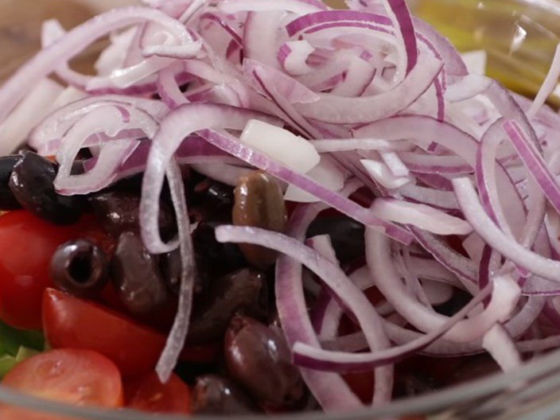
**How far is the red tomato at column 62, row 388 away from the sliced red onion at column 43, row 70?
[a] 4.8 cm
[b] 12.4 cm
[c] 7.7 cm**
b

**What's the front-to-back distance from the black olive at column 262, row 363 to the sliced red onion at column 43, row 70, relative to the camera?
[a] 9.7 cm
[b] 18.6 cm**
a

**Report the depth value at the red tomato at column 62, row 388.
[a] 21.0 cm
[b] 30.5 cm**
b

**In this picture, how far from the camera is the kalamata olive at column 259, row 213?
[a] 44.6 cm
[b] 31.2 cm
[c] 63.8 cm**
b

